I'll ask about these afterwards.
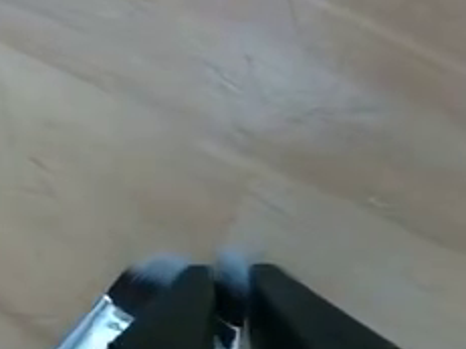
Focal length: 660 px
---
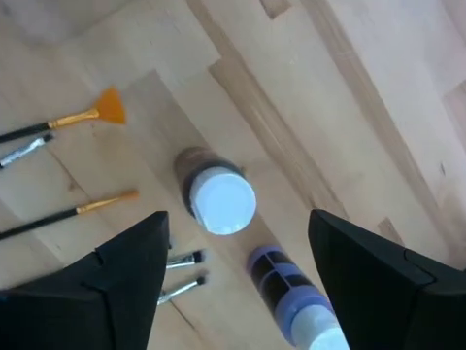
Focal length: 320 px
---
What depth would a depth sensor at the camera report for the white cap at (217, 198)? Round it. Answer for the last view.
About 0.13 metres.
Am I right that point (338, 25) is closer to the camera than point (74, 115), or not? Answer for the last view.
No
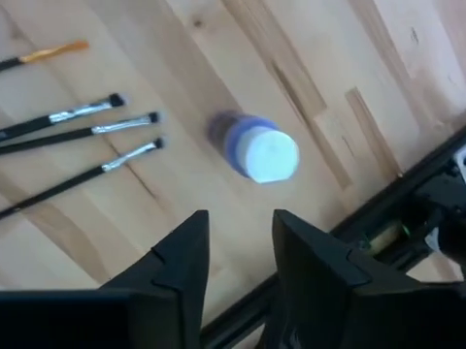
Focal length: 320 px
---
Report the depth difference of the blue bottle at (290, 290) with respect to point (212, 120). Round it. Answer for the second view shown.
Looks like -0.03 metres.
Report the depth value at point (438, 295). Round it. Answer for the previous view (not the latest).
The depth is 0.06 metres.
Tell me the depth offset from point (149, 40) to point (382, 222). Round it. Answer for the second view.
Estimated 0.07 metres.
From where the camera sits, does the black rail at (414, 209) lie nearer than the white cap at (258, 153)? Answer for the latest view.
No
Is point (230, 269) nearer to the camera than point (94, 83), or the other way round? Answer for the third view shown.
The closer one is point (94, 83).
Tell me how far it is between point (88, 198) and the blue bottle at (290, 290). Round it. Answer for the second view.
Around 0.15 metres, point to point.
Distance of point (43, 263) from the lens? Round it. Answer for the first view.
0.12 metres from the camera.
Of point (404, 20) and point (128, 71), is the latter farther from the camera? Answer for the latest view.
No
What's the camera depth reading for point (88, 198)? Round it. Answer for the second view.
Maybe 0.21 metres.
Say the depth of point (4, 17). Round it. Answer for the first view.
It's about 0.11 metres away.
